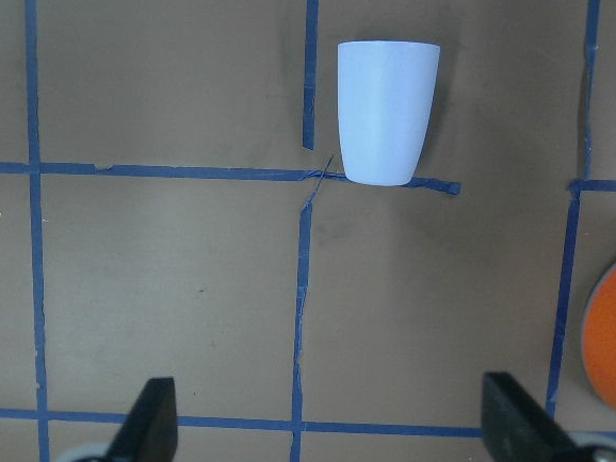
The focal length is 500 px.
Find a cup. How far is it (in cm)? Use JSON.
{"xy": [387, 78], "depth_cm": 36.0}
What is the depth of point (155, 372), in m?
0.463
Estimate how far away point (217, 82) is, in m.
0.429
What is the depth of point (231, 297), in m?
0.453
